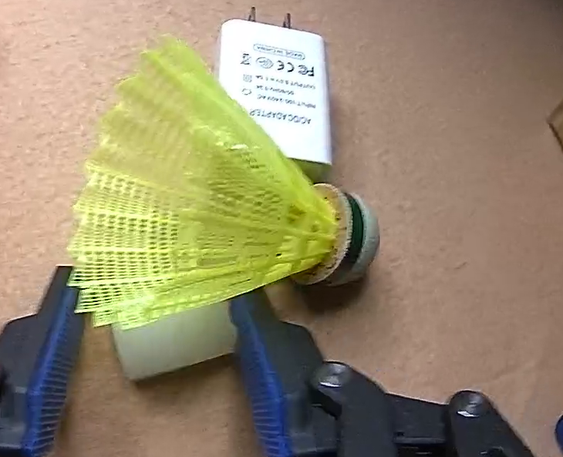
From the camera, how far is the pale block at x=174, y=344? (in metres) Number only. 0.114
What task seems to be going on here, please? A gripper seems to be reaching in to grasp the pale object partly covered by the item lying on top of it.
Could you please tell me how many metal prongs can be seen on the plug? Two prongs.
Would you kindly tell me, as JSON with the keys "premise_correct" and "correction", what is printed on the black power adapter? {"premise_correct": false, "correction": "The power adapter is white, not black; its printed text includes AC/DC ADAPTER and an FCC mark."}
